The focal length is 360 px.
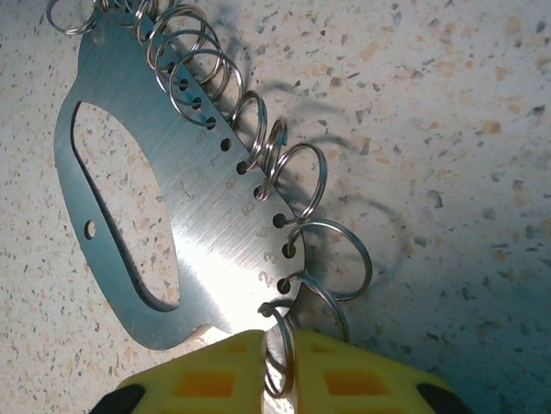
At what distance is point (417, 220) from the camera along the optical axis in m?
0.09

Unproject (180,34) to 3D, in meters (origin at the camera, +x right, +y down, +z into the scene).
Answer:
(-0.034, -0.061, 0.128)

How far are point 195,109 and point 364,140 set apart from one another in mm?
58

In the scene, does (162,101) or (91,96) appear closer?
(162,101)

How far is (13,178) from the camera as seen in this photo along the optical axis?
0.18 m

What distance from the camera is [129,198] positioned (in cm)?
13.6

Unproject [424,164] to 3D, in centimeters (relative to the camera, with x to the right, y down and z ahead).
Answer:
(3.6, -1.0, 8.6)

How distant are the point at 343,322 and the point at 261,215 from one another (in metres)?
0.04

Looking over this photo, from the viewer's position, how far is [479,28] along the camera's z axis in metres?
0.08

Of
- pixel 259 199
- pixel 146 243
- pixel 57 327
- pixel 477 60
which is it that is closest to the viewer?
pixel 477 60

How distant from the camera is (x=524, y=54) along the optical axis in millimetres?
79

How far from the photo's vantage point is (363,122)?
9.5 centimetres

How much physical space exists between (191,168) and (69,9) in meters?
0.12

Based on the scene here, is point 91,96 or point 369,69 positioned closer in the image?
point 369,69

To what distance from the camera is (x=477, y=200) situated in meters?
0.08

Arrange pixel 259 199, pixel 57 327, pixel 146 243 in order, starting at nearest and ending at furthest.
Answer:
pixel 259 199 < pixel 146 243 < pixel 57 327

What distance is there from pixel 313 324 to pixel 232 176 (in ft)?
0.16

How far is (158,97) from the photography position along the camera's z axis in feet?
0.43

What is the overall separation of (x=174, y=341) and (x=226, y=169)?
5.9cm

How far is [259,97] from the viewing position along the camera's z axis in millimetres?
110

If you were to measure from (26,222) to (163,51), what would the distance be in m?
0.11

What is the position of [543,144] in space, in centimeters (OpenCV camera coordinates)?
(5.6, -1.3, 7.5)

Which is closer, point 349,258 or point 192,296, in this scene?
point 349,258
